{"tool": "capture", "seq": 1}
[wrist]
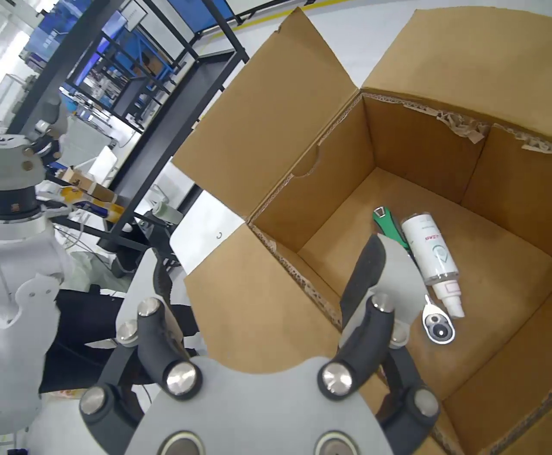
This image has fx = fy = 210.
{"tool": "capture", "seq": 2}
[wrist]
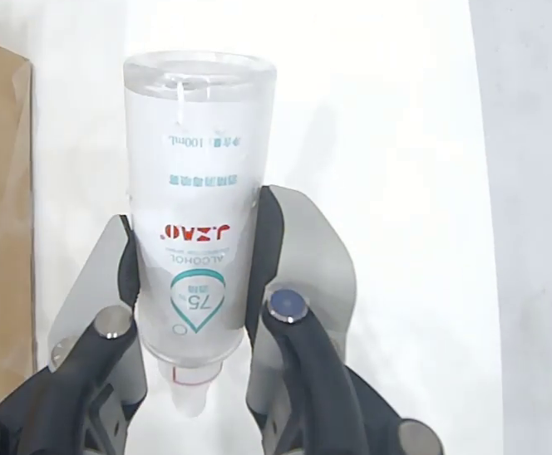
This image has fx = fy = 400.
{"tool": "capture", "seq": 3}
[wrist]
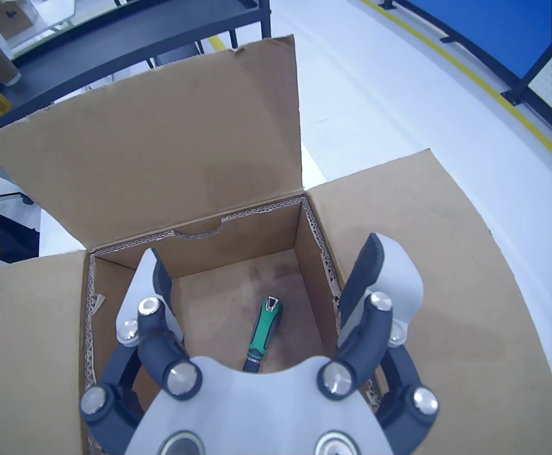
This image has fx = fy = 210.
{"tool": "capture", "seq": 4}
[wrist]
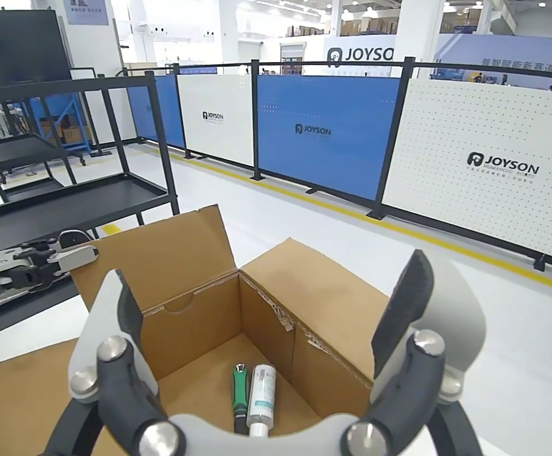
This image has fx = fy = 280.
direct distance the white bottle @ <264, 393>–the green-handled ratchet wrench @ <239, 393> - 1.6 inches.
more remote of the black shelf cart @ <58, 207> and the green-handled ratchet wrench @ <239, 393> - The black shelf cart.
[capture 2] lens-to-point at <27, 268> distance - 10.5 inches.
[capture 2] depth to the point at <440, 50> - 8.5 inches.
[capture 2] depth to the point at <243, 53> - 9.3 inches.
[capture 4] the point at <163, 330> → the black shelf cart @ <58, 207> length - 26.6 inches.
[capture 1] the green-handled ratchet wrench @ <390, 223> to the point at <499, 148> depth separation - 5.3 inches.
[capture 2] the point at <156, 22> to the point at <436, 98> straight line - 6.9 inches.
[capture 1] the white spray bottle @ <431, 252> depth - 10.5 inches.
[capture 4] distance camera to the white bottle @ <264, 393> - 16.2 inches.
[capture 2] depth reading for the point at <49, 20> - 10.0 inches.
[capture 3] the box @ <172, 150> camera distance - 6.1 inches.
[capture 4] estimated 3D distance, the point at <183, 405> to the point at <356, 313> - 12.3 inches.
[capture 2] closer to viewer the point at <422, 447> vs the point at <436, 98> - The point at <422, 447>.
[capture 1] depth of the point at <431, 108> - 8.4 inches.
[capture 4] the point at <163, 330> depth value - 16.8 inches.
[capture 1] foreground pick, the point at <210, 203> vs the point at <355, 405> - The point at <355, 405>.
